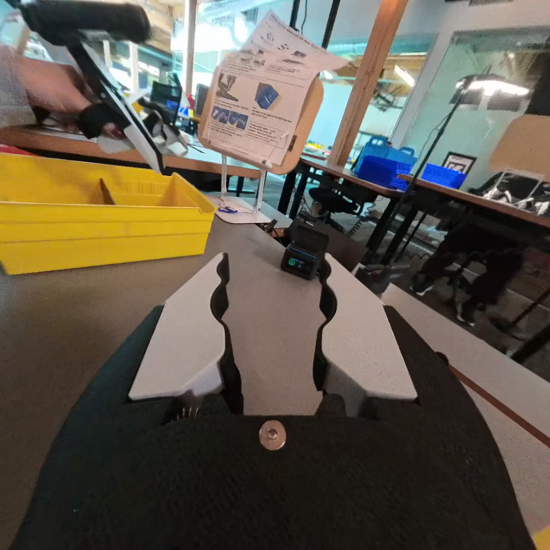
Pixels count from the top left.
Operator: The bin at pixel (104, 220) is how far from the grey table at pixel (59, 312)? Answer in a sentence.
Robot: Between the grey table at pixel (59, 312) and the bin at pixel (104, 220), the distance is 13.0 cm.
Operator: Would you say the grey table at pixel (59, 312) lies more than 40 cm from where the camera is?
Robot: nope
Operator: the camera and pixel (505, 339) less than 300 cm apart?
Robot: yep
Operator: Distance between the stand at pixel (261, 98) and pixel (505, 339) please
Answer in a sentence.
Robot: The distance from the stand at pixel (261, 98) to pixel (505, 339) is 242.8 cm.
